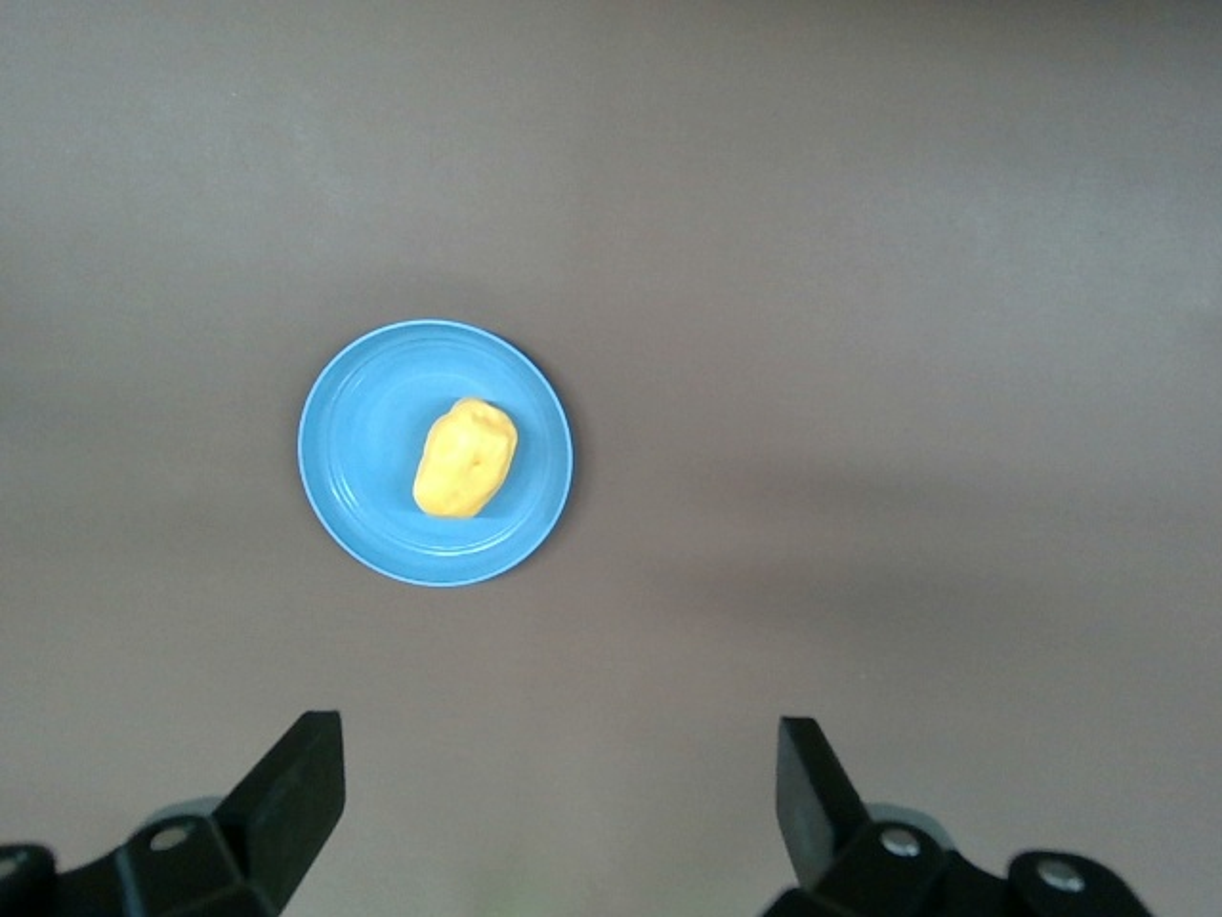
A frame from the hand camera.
Comparing the yellow potato and the blue plate seen at (375, 402), the physically smaller object is the yellow potato.
The displacement taking the yellow potato seen at (472, 440) to the blue plate seen at (375, 402), expressed in the camera's left/right, up/down and forward/back, is 8.0 cm left, 2.9 cm up and 3.9 cm forward.
